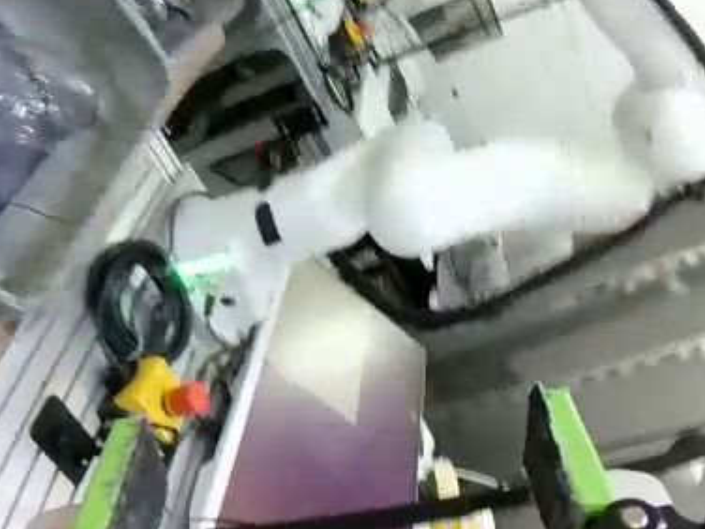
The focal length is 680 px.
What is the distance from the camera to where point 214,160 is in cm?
209.2

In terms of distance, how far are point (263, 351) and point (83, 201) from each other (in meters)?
0.561

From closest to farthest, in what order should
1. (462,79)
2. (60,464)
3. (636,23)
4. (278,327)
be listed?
(60,464) → (636,23) → (278,327) → (462,79)

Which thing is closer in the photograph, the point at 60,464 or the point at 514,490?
the point at 514,490

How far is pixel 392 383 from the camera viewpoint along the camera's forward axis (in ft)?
3.891

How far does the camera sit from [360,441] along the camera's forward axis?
1.043 metres

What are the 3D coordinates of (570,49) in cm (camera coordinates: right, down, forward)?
(117.2, -112.9, 337.0)

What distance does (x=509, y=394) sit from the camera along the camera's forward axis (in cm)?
341.3

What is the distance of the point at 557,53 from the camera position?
3.388 meters

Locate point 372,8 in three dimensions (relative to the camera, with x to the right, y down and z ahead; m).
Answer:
(0.077, -0.913, 2.314)

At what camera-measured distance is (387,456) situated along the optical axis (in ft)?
3.512

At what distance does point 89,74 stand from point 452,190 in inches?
16.88

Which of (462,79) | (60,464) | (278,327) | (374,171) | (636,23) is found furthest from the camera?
(462,79)

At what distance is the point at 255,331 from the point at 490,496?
535mm

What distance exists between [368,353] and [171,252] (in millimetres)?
437

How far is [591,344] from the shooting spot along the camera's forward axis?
3.397 metres

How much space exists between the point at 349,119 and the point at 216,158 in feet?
1.446

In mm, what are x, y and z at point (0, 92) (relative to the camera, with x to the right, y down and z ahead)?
(-278, -135, 478)

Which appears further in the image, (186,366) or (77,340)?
(186,366)

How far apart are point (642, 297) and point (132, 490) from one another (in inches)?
145.77

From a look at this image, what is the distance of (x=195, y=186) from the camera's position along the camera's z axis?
1005mm

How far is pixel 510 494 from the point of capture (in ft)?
1.747

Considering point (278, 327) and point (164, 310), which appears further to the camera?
point (278, 327)
